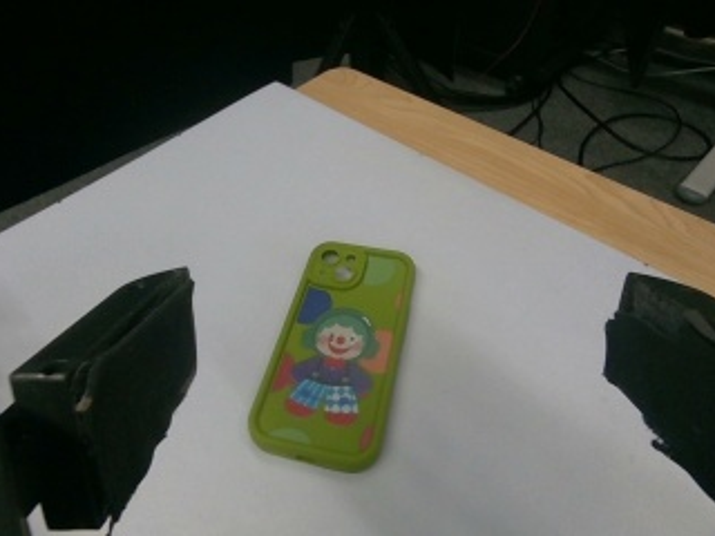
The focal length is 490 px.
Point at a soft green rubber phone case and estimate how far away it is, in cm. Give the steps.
Position in the image: (325, 394)
Edge pixels: (279, 339), (396, 368)
Size in pixels = sqrt((396 - 279)**2 + (368 - 339)**2) = 121 px
True size ~ 7.5 cm
Distance = focal length * true size / size in pixels = 490 * 7.5 / 121 = 30.4 cm
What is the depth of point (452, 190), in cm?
39.9
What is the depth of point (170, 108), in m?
1.249
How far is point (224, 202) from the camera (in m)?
0.406
